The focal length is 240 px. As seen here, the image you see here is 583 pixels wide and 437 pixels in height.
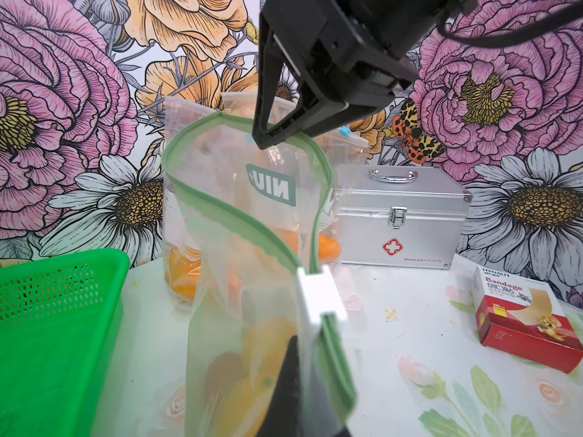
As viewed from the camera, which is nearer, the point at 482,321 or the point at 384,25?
the point at 384,25

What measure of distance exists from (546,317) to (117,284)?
24.54 inches

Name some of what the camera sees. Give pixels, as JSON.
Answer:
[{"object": "white slider", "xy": [319, 295]}, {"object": "orange mango", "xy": [255, 355]}]

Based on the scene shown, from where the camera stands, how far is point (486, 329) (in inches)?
13.79

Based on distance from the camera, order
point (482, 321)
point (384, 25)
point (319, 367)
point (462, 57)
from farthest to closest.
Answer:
point (462, 57)
point (482, 321)
point (384, 25)
point (319, 367)

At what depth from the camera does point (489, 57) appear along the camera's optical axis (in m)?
0.451

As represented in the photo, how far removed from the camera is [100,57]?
1.330 feet

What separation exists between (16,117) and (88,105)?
8.6 centimetres

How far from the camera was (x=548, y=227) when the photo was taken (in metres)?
0.458

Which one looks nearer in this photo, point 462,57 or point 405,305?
point 405,305

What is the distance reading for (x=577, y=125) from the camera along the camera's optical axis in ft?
1.270

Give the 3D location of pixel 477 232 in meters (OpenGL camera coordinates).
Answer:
(0.448, -0.030, -0.563)

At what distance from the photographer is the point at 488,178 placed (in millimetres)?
513

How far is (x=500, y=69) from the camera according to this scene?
17.47 inches

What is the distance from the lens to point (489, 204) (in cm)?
52.7

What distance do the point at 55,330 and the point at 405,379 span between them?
535 millimetres

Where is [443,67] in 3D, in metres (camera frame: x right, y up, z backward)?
(0.340, 0.315, -0.518)

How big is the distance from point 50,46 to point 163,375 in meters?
0.470
